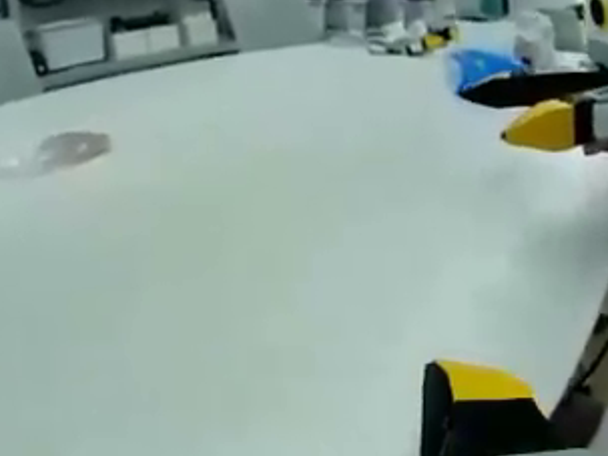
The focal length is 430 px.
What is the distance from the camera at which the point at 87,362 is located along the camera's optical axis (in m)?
0.166

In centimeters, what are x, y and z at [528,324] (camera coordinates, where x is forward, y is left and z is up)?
(18.5, -11.3, -4.8)

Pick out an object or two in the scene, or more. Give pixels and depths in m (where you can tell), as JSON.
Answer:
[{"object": "white table", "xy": [205, 286], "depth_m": 0.222}, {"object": "small clear resealable bag", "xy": [57, 153]}]

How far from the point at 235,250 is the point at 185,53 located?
260.1 cm

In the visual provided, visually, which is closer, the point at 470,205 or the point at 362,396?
the point at 362,396

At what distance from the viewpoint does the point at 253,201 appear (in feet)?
1.028

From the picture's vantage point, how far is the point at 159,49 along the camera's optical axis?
2476 millimetres

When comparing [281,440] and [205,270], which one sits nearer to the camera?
[281,440]

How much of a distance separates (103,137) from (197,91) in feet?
1.142

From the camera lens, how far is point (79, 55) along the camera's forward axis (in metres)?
2.098

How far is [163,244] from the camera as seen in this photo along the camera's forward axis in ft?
0.856

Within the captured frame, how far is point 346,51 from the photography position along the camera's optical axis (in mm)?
1232

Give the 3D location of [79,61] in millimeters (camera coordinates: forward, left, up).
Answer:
(2113, 1292, 986)

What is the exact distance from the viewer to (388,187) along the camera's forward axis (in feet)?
1.083

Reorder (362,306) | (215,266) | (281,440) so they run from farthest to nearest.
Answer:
(215,266) → (362,306) → (281,440)

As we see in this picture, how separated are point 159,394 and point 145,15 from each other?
3152 mm

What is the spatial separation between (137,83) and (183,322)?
2.933 ft

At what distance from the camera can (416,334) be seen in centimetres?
18.7
